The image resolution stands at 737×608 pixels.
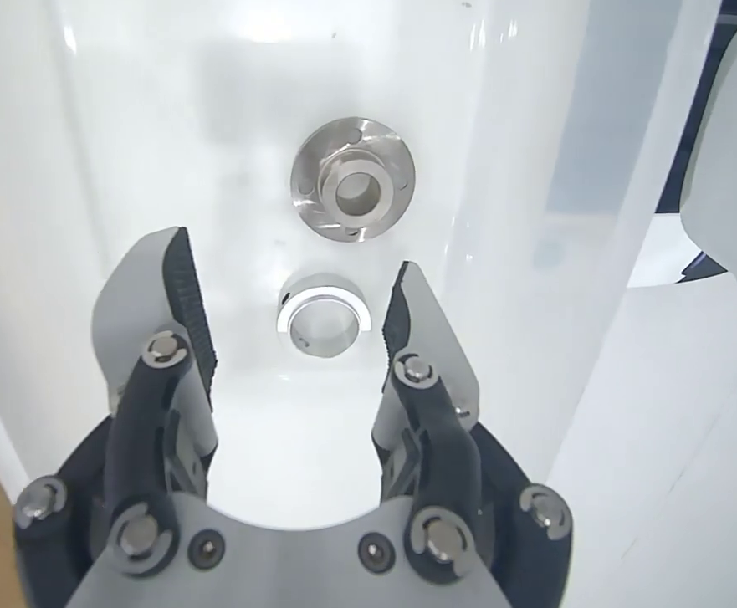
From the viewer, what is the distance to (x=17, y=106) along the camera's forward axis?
0.455 ft

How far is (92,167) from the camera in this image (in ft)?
0.52

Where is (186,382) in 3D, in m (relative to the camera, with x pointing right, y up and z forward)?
(-0.036, -0.016, 0.077)

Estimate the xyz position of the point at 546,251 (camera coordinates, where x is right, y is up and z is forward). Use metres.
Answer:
(0.092, 0.028, 0.225)

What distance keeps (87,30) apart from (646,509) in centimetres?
219.1

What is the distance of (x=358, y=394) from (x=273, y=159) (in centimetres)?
15.2

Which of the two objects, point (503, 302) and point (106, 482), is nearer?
point (106, 482)

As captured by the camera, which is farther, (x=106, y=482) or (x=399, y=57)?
(x=399, y=57)

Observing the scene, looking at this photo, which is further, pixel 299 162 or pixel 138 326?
pixel 299 162

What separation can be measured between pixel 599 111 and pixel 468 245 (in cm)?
8.2

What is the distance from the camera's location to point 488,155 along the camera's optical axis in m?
0.19

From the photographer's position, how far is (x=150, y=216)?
0.17 metres

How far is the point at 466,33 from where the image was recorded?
0.16 metres

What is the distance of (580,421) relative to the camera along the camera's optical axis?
140.0 centimetres

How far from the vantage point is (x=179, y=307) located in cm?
9.1

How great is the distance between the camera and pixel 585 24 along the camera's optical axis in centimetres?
16.9

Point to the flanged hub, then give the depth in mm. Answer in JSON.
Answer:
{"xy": [355, 189], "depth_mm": 170}

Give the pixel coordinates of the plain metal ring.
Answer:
[323, 324]

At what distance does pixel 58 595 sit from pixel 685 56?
0.28 metres
